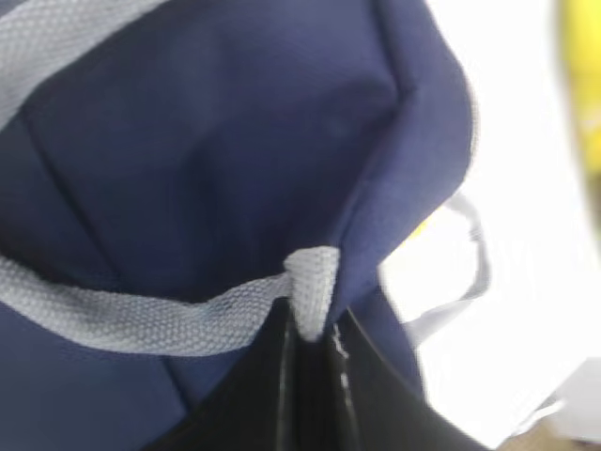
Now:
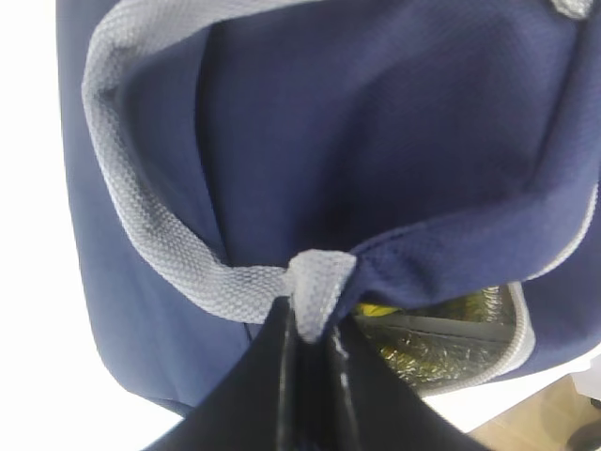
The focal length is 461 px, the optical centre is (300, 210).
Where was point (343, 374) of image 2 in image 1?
on the gripper
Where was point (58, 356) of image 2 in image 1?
out of view
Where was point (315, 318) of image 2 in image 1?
moved
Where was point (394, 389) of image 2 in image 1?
on the gripper
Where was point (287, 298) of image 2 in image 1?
moved
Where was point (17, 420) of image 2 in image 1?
out of view
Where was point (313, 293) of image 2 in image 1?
moved
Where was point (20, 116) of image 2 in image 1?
out of view
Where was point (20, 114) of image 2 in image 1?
out of view
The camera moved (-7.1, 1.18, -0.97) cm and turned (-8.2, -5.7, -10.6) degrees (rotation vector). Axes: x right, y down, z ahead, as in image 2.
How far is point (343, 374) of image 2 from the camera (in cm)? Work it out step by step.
Same point in image 1: it moves with the camera, so can't triangulate
Depth by eye ≈ 8.1 cm
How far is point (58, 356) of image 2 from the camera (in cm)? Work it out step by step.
Same point in image 1: out of view, so can't triangulate
Depth by eye ≈ 23.8 cm
